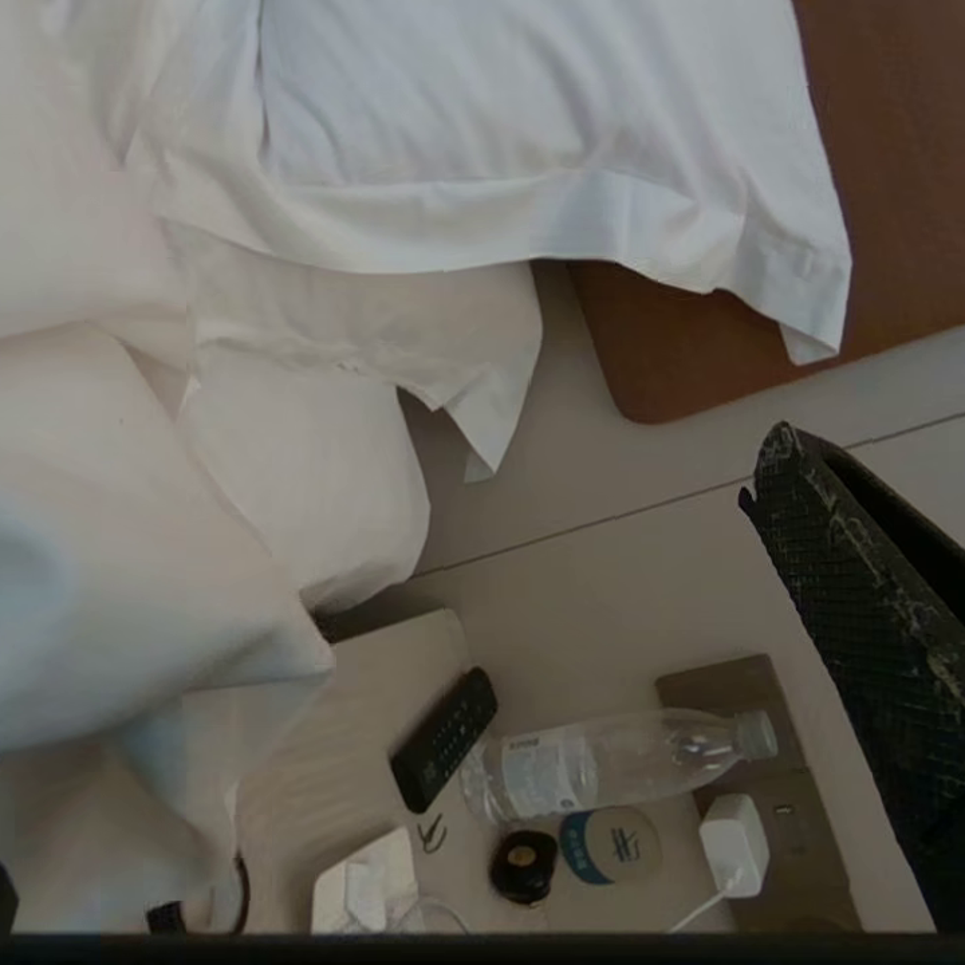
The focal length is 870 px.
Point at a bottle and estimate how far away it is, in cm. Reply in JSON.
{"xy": [621, 761], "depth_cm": 65.0}
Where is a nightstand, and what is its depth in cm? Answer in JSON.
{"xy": [359, 749], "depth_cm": 60.9}
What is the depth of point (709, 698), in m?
0.690
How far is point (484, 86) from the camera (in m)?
0.449
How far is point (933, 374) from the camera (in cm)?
62.5
